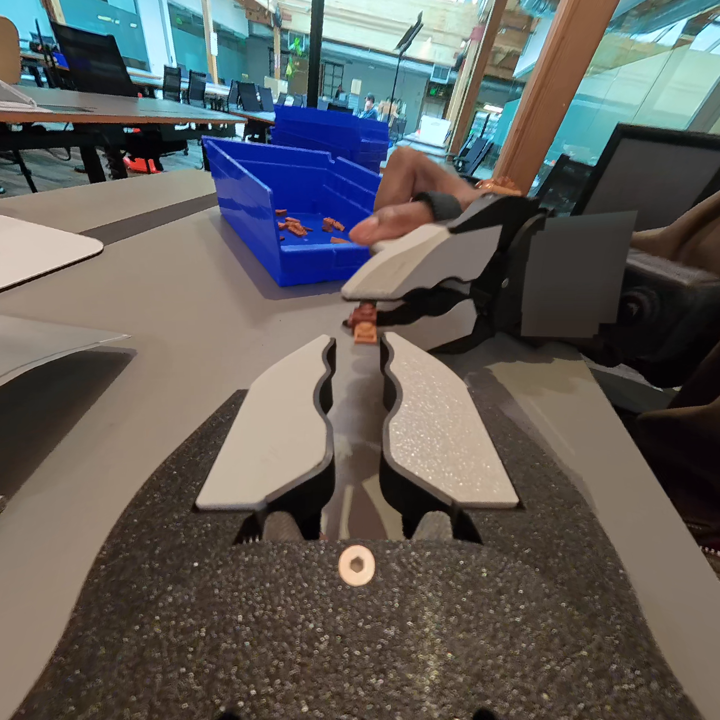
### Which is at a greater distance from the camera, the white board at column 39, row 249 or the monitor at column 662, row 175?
monitor

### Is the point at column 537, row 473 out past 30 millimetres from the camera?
Yes

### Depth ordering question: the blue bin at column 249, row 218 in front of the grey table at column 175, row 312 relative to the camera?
No

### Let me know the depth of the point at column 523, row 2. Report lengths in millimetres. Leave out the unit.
4051

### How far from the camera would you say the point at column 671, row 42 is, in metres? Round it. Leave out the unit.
3.08

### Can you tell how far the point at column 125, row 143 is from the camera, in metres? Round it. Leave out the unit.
1.66

